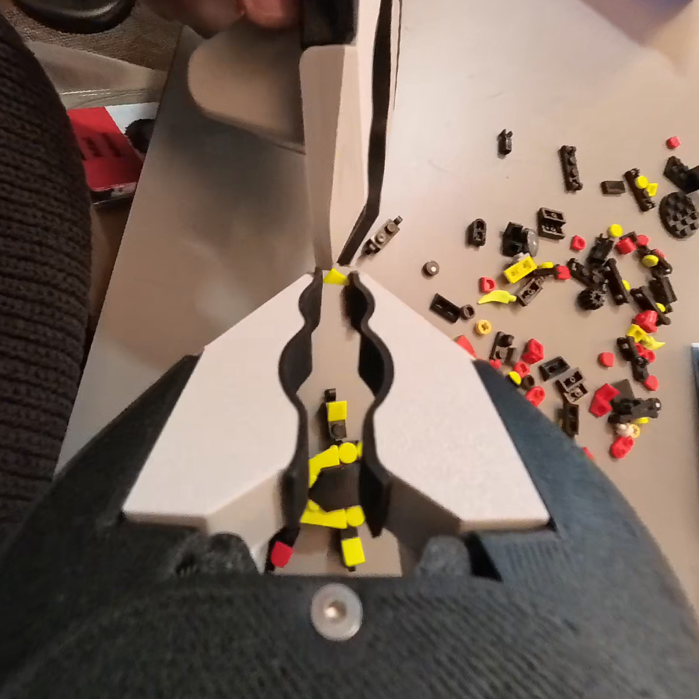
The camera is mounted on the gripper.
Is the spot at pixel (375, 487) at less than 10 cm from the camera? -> Yes
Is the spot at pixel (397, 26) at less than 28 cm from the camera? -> Yes
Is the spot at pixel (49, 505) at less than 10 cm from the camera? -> Yes
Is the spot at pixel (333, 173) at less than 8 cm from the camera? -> No
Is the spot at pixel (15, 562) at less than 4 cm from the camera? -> No
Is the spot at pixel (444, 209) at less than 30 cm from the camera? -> Yes
